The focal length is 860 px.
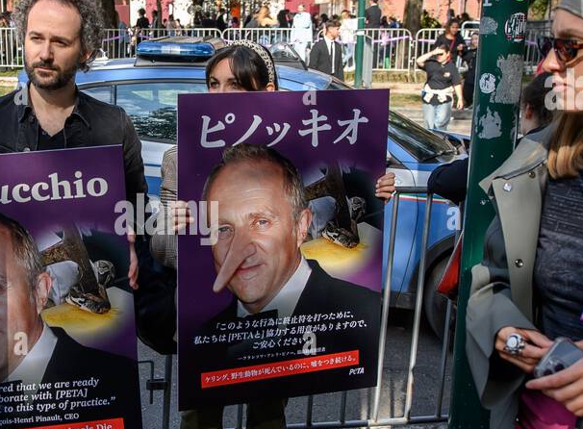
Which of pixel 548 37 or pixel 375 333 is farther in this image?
pixel 375 333

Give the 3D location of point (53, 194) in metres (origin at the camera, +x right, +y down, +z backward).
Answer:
(-0.75, -0.06, -2.65)

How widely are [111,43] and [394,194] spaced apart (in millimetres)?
20285

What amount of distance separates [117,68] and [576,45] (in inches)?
223

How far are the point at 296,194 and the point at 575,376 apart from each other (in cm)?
140

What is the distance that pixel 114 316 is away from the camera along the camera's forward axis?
9.19 ft

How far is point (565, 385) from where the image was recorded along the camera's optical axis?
1.96 metres

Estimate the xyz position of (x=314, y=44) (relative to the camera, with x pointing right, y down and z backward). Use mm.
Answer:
(398, -3309, -17229)

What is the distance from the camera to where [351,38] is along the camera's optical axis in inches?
967

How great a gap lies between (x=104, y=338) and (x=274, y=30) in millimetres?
21265

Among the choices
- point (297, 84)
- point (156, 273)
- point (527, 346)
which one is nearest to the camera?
point (527, 346)

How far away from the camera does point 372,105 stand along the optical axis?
3.26 m

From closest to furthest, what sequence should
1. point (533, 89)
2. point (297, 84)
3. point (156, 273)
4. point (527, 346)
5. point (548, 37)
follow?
point (527, 346) < point (548, 37) < point (156, 273) < point (533, 89) < point (297, 84)

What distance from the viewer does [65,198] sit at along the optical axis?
266 centimetres

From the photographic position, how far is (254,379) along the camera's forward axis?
10.3 ft

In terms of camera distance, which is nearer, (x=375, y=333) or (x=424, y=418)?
(x=375, y=333)

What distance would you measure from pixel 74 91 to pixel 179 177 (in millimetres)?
544

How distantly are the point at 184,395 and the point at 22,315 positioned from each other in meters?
0.67

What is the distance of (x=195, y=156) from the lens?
290cm

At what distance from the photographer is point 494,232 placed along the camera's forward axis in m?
2.27

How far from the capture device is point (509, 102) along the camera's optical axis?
334 centimetres

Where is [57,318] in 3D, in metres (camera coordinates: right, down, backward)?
(-0.76, 0.34, -2.71)

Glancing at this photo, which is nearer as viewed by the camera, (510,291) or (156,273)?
(510,291)
